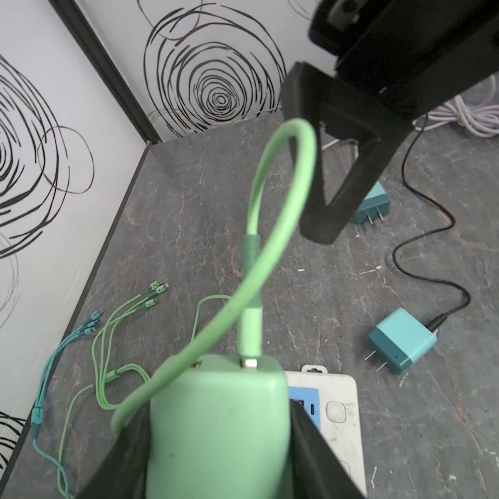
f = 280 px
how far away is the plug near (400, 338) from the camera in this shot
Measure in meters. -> 0.265 m
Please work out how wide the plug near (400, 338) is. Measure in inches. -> 1.9 in
